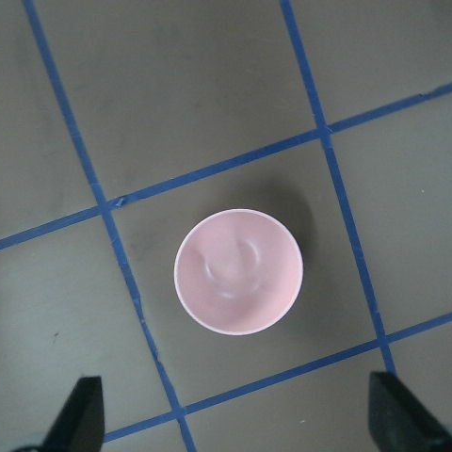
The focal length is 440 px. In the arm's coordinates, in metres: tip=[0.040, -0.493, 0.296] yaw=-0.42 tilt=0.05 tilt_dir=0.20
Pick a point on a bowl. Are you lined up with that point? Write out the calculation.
Bowl: pixel (239, 263)
Going straight down, the gripper lands at: (203, 264)
Error right in the picture: about 0.037 m
Error up in the picture: about 0.000 m
Picture right, in the arm's axes = (cos(yaw), sin(yaw)) = (cos(-0.42), sin(-0.42)) = (0.913, -0.408)
Picture up, in the arm's axes = (-sin(yaw), cos(yaw)) = (0.408, 0.913)
Move = error right * picture right + error up * picture up = 0.037 * (0.913, -0.408) + 0.000 * (0.408, 0.913) = (0.034, -0.015) m
Goal = tip + move = (0.040, -0.493) + (0.034, -0.015) = (0.074, -0.508) m
Distance to move = sqrt(0.034^2 + (-0.015)^2) = 0.037 m
Lined up (within 0.02 m)? 0.037 >= 0.02, so no
